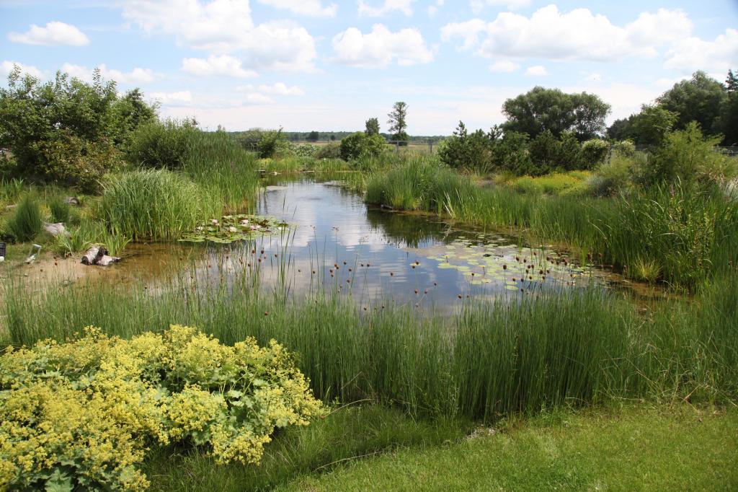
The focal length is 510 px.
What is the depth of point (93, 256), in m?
7.789
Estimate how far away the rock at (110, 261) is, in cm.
784.2
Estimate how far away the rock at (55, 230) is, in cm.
857.8
